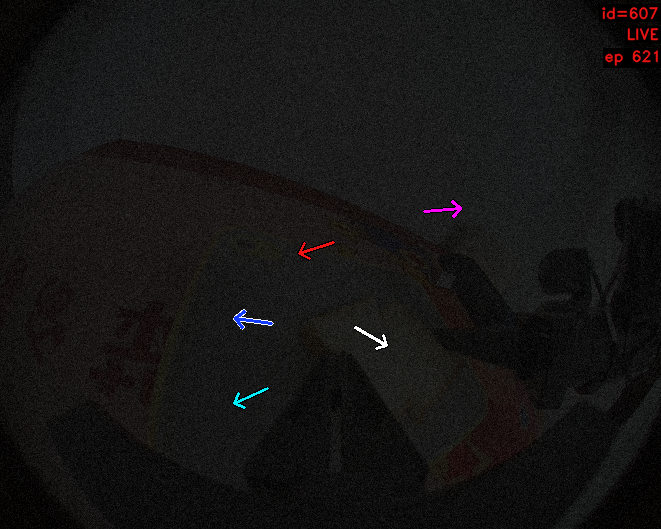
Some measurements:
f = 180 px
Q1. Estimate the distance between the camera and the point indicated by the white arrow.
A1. roughly 113mm

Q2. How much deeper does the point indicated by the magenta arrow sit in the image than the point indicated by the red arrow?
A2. roughly 332mm

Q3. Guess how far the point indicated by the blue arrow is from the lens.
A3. roughly 92mm

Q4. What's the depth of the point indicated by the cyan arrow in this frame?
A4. roughly 61mm

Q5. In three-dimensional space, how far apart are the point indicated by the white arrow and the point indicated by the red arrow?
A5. roughly 106mm

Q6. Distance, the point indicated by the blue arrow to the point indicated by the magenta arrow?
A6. roughly 667mm

